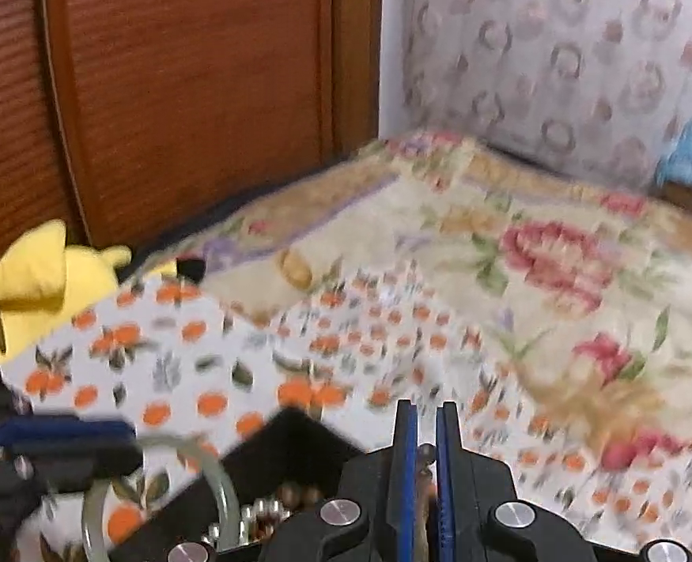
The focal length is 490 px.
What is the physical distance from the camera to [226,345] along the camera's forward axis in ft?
1.14

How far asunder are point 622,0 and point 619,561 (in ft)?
6.36

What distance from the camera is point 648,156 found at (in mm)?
1582

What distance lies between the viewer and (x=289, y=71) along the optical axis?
1.13 m

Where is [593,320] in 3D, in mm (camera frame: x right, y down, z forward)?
(419, 66, 752)

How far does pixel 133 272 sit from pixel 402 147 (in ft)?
2.62

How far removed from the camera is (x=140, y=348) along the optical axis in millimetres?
355

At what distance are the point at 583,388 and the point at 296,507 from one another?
1.770 ft

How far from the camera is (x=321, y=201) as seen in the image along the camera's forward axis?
3.417ft

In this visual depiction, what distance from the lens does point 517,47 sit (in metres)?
1.72

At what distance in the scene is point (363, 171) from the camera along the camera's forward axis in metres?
1.19

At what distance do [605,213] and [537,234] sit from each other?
221mm

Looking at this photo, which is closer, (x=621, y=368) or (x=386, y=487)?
(x=386, y=487)

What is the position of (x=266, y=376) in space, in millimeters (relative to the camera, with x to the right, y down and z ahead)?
(-54, 63, 321)

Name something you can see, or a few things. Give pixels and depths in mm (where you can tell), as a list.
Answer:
- strand [425,499]
- box [301,444]: 233 mm

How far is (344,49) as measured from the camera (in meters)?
1.23

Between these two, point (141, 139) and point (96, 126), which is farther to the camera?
point (141, 139)

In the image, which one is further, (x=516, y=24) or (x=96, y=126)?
(x=516, y=24)
